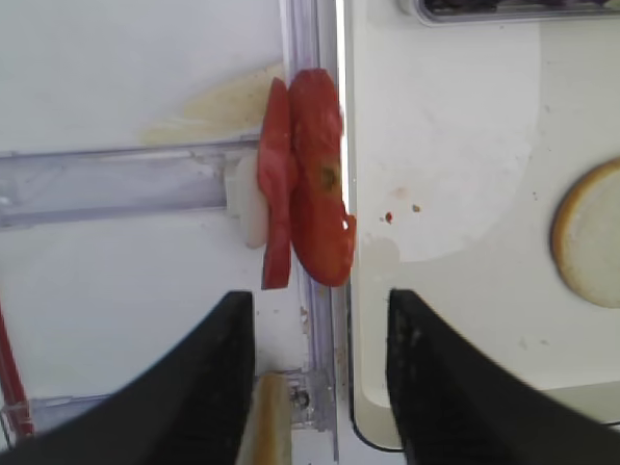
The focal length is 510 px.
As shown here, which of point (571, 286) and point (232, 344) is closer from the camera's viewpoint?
point (232, 344)

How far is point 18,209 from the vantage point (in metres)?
0.252

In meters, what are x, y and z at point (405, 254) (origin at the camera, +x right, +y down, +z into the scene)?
(0.052, 0.012, 0.278)

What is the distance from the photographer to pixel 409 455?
103 millimetres

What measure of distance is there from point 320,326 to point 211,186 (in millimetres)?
100

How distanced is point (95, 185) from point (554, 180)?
0.235 metres

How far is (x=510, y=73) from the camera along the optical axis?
0.247m

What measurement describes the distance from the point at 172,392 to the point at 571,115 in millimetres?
251

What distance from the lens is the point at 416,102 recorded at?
249 mm

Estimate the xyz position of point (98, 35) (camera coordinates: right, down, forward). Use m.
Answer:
(-0.095, -0.088, 0.228)

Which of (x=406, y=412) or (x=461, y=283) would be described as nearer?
(x=406, y=412)

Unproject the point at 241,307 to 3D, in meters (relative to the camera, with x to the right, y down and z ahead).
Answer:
(-0.014, 0.015, 0.106)

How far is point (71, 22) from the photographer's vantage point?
0.739 ft

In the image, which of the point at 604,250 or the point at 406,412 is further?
the point at 604,250

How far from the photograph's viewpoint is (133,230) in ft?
0.856

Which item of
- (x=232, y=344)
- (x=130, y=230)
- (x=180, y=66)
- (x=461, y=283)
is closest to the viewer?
(x=232, y=344)

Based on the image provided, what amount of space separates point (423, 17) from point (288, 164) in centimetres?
7.7

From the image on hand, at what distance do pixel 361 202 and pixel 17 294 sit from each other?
0.183 meters

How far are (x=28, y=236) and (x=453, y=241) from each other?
0.716 ft

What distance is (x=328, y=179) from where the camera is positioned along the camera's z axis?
0.201 meters

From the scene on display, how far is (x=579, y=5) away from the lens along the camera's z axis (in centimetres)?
22.1

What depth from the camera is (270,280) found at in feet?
0.729

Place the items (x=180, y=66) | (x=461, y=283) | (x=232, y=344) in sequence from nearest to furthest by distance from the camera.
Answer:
(x=232, y=344), (x=180, y=66), (x=461, y=283)
